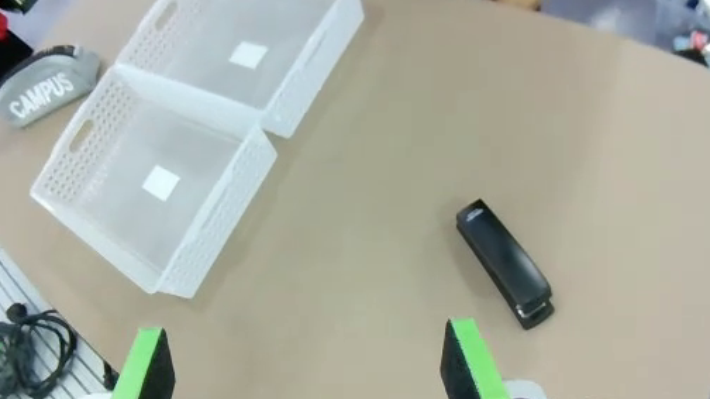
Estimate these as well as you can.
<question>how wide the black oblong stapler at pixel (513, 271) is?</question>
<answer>3.4cm.</answer>
